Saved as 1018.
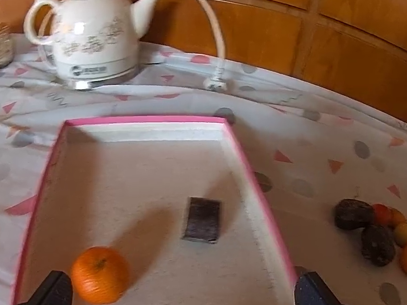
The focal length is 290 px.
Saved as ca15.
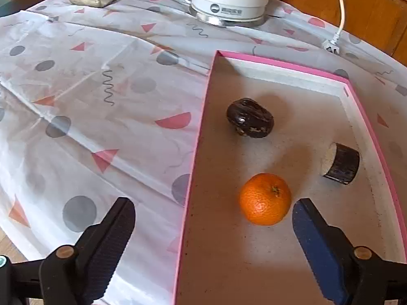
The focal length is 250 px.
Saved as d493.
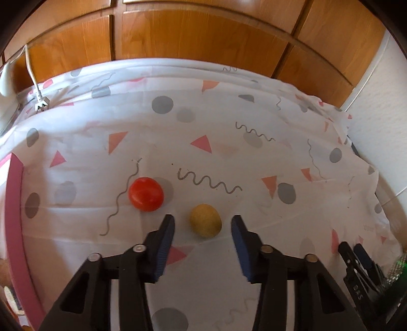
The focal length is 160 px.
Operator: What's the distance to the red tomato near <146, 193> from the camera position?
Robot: Approx. 11.9 cm.
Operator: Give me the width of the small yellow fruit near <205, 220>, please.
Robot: Approx. 2.6 cm.
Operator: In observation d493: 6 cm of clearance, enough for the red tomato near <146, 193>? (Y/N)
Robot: Y.
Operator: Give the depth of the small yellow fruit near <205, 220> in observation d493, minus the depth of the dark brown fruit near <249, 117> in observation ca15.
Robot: -10.6 cm.
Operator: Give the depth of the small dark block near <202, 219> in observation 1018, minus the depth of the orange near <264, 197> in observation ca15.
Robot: 5.0 cm.
